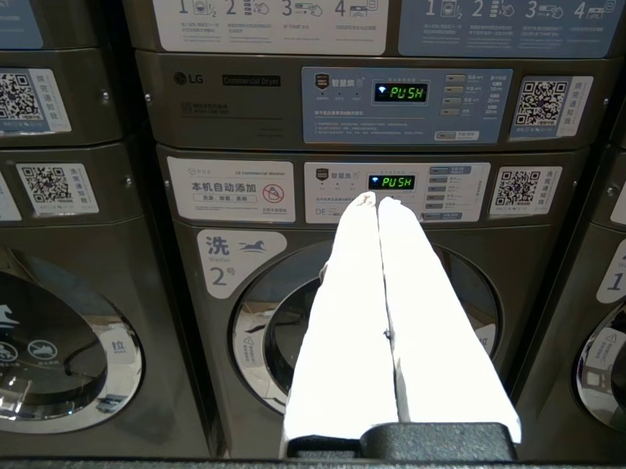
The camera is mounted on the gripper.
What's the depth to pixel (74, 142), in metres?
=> ~0.638 metres
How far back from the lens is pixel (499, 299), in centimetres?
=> ~79.1 centimetres
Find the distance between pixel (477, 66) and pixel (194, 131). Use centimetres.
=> ~39.2 centimetres
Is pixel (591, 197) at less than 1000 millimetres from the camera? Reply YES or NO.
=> YES
